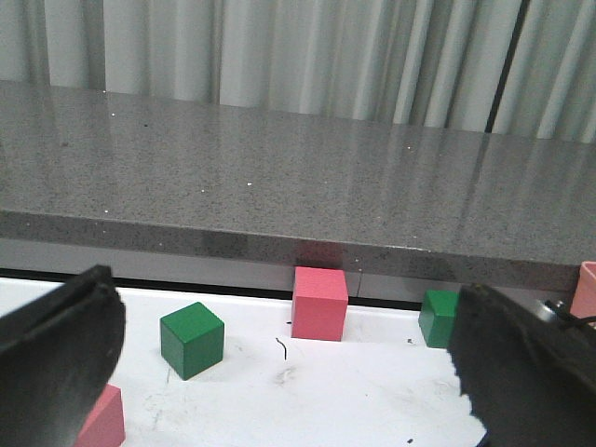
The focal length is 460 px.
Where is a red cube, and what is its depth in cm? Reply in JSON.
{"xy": [319, 300], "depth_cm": 50.9}
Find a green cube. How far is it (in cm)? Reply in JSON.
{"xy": [191, 331], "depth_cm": 45.8}
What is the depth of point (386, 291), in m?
0.59
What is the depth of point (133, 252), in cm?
57.4
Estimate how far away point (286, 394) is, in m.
0.46
